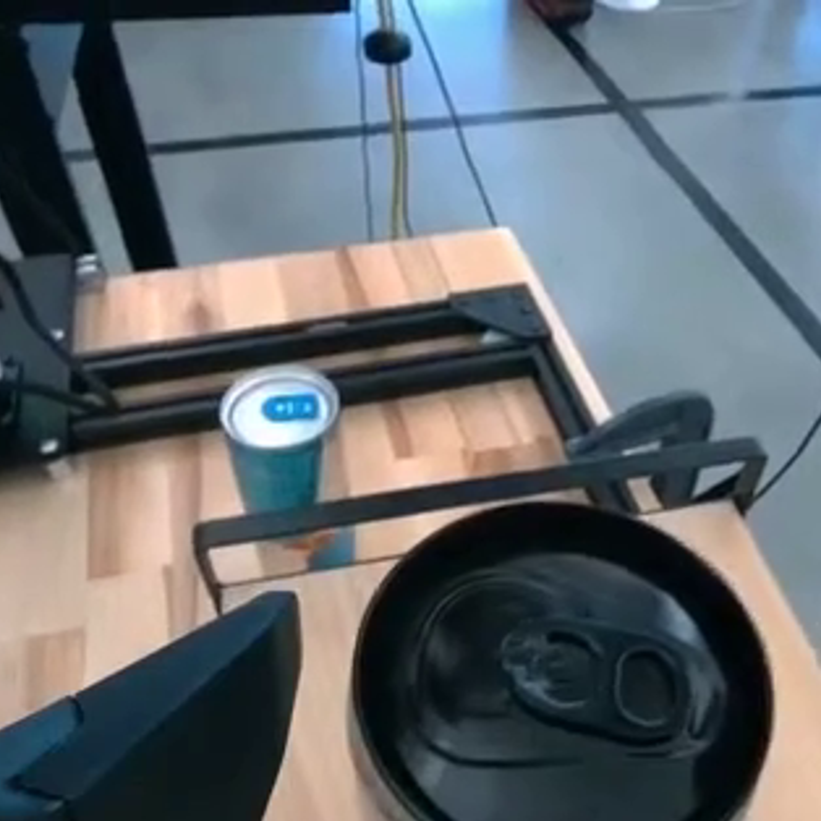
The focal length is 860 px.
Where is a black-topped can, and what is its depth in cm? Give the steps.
Location: (563, 696)
Edges: (351, 713), (770, 713)
Apparent size = 770 - 351 = 419 px
Actual size ≈ 5.6 cm
Depth = focal length × actual size / apparent size = 860 × 5.6 / 419 = 11.5 cm
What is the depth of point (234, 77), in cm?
270.1
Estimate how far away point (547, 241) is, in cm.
218.7
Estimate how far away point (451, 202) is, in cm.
229.1
